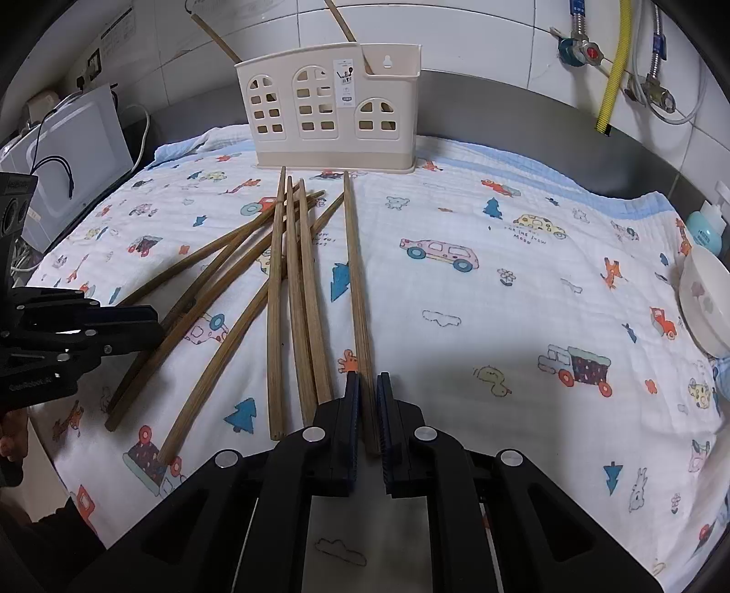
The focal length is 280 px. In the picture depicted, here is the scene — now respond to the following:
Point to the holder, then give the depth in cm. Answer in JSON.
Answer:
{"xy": [333, 105], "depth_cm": 21.9}

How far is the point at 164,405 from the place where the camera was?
11.9 centimetres

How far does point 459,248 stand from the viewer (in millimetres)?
190

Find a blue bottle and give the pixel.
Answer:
(704, 228)

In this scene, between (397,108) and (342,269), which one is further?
(397,108)

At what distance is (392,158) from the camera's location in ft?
0.849

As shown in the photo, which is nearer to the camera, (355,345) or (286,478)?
(286,478)

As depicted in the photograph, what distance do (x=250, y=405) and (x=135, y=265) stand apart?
196mm

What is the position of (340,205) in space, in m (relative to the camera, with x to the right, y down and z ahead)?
(-0.020, -0.088, 0.225)

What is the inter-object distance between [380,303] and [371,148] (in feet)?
0.609

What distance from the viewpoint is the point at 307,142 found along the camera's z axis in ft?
0.849

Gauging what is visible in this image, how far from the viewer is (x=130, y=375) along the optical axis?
0.413 feet

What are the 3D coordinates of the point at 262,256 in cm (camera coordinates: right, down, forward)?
(-7.3, -3.9, 19.0)

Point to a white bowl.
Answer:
[704,300]

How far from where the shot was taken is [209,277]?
6.97 inches

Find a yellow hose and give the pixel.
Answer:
(614,68)

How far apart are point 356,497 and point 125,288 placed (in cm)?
24.1

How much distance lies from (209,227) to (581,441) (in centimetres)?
31.4

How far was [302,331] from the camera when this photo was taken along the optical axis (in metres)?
0.144

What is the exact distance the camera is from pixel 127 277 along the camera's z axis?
0.187 meters
